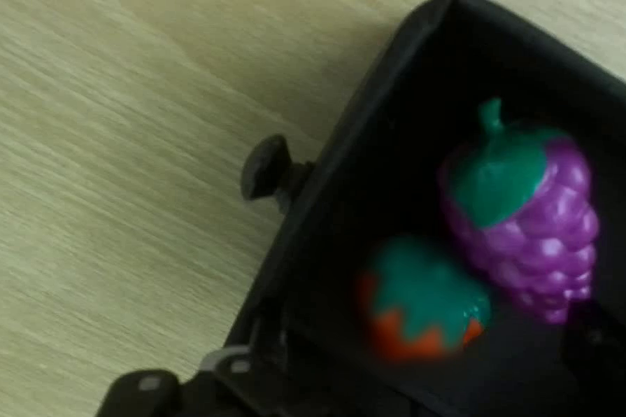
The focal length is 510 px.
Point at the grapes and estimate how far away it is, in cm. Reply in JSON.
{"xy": [542, 238], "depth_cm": 14.7}
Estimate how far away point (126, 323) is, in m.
0.241
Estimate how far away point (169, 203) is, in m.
0.215
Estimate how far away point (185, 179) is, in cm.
21.0
